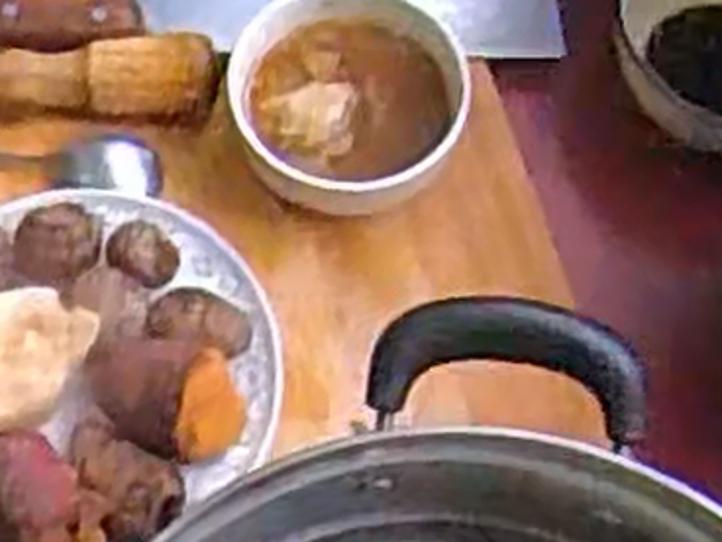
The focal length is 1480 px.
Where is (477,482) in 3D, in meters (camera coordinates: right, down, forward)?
(0.039, 0.070, 0.501)

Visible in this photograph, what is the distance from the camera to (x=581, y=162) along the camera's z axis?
72.9 cm

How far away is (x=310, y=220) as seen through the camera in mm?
675

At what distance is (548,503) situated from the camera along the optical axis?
506 millimetres

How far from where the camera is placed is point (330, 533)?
53.5 centimetres

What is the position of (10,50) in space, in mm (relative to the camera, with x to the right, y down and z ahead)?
(-165, -104, 686)

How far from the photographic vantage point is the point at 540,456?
1.564ft

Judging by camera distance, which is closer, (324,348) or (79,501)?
(79,501)

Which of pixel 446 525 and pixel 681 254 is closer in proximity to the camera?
pixel 446 525

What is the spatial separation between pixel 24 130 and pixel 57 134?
0.016 m

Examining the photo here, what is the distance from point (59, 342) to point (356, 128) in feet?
0.548

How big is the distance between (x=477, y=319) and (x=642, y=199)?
0.255m

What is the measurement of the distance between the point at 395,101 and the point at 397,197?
4.3cm

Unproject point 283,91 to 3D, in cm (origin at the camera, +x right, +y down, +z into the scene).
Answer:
(-3.6, -8.3, 68.2)

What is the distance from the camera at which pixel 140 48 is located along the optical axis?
685 millimetres

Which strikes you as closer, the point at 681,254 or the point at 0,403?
the point at 0,403

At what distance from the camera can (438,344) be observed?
19.18 inches

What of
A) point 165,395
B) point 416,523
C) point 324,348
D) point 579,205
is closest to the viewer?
point 416,523

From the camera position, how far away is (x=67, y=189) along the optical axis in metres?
0.662

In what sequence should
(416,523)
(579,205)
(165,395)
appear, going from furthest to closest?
(579,205)
(165,395)
(416,523)

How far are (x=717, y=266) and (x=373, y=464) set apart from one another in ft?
0.938

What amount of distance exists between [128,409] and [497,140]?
0.238 meters

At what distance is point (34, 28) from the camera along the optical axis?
686 mm
